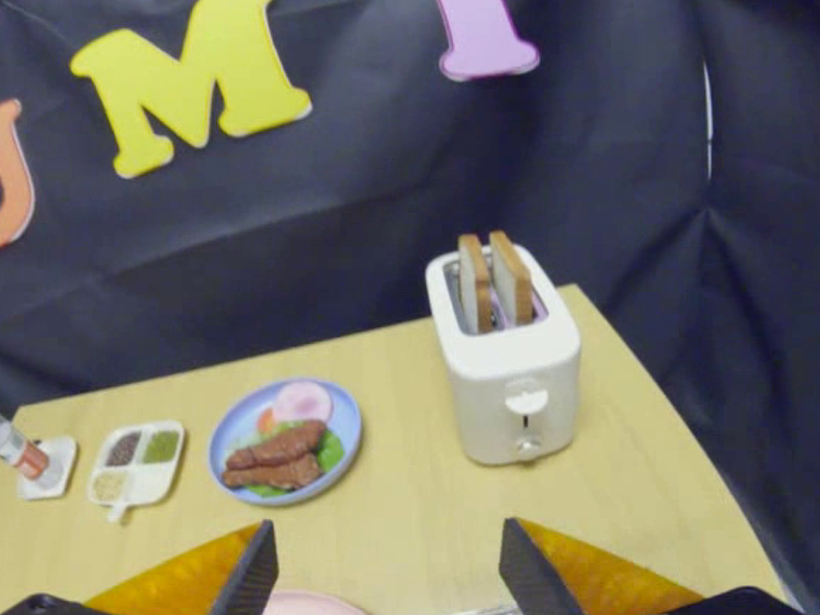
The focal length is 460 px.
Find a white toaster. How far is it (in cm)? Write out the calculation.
Pixel: (514, 366)
Endpoints: (446, 366), (578, 335)
Size in the image = √((578 − 446)² + (366 − 335)²) = 136 px
Real size ≈ 11.7 cm
Distance from the camera = focal length × real size ÷ size in the image = 460 × 11.7 ÷ 136 = 39.6 cm
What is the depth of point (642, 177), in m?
0.693
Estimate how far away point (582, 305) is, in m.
0.675
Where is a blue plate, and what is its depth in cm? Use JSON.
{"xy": [237, 433], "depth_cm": 55.1}
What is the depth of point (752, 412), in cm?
69.5
